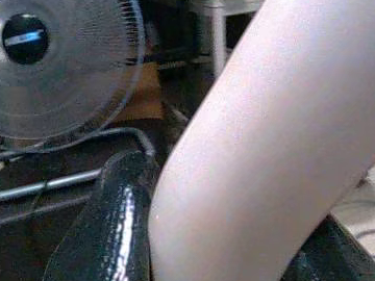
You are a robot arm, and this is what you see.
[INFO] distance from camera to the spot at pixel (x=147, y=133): 100.0 centimeters
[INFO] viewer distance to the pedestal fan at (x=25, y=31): 73.3 centimeters
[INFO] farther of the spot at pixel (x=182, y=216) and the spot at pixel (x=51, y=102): The spot at pixel (x=51, y=102)
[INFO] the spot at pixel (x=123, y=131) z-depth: 96.6 centimeters
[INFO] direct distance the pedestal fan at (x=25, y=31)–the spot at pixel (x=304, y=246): 76.7 centimeters
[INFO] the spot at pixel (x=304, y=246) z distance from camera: 6.4 centimeters
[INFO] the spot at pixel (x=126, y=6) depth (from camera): 79.1 centimeters
